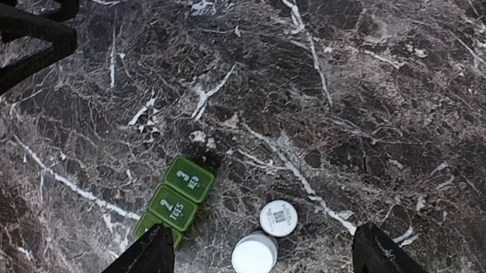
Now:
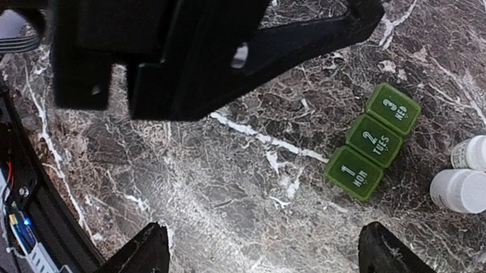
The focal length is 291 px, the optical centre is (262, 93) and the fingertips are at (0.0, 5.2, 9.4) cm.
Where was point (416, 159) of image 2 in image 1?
[226, 222]
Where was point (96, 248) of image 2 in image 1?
out of view
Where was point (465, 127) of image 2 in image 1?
[278, 189]
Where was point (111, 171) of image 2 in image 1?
[7, 228]
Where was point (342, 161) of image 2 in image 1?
[145, 224]
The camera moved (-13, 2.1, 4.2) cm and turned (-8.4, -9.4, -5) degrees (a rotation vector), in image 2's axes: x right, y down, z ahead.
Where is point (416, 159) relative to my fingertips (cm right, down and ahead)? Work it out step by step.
Same point in image 1: (226, 222)
Lens distortion: too large to triangulate
Depth: about 21.7 cm
Right of the camera: about 13.0 cm
Down from the camera: about 5.6 cm
From the fingertips = (right, down, depth) - fingertips = (13.0, 5.6, 21.7) - (0.0, 5.2, 9.4) = (13.0, 0.4, 12.3) cm
Between the fingers? no
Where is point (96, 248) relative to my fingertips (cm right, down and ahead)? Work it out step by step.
Same point in image 1: out of view, so can't triangulate
Depth: about 24.8 cm
Right of the camera: about -18.0 cm
Down from the camera: about 16.8 cm
From the fingertips = (right, down, depth) - fingertips = (-18.0, 16.8, 24.8) - (0.0, 5.2, 9.4) = (-18.0, 11.6, 15.4) cm
Between the fingers? no
